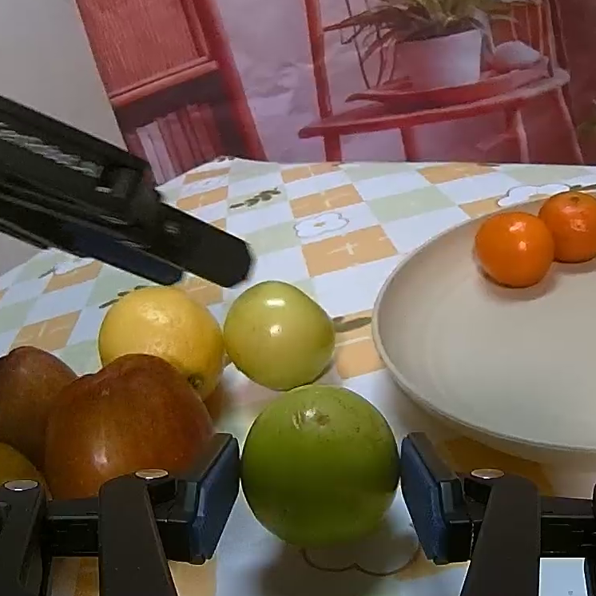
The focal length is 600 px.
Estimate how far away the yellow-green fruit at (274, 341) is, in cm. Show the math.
True size ≈ 4.2 cm
Edge pixels: (243, 373), (315, 301)
Apparent size = √((315 − 243)² + (373 − 301)²) = 102 px
Distance = focal length × true size ÷ apparent size = 600 × 4.2 ÷ 102 = 24.7 cm
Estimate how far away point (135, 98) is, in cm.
86.2
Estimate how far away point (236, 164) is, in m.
0.676
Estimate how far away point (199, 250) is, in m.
0.209
